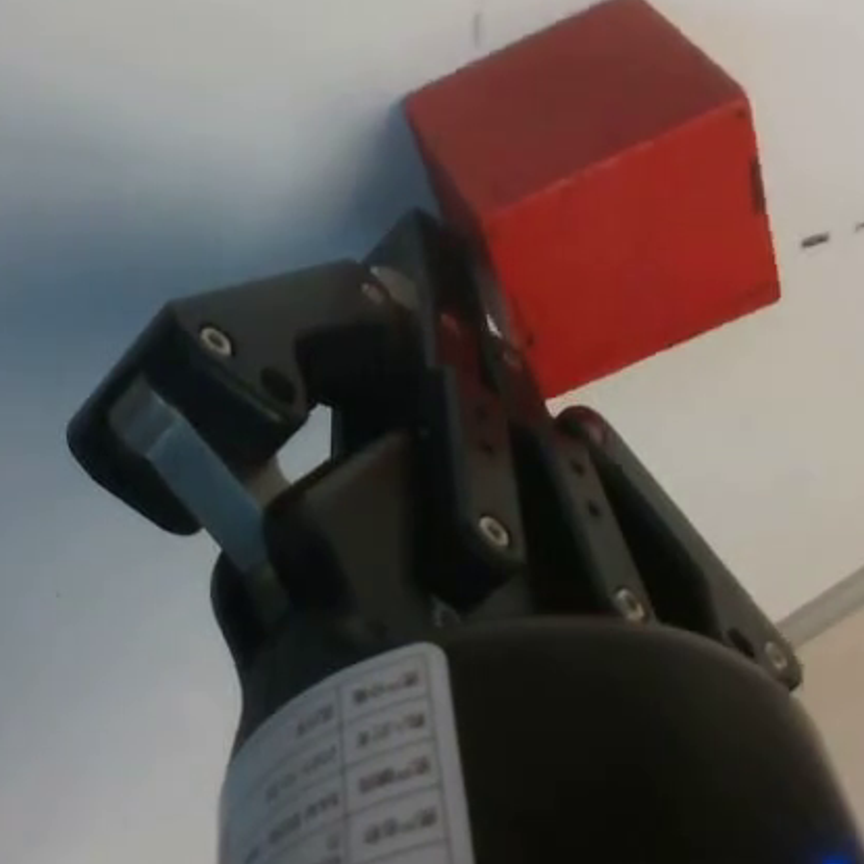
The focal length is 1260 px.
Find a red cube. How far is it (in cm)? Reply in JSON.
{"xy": [592, 169], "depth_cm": 20.3}
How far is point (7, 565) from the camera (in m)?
0.326
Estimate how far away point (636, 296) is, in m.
0.224
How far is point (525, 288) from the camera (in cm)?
22.7
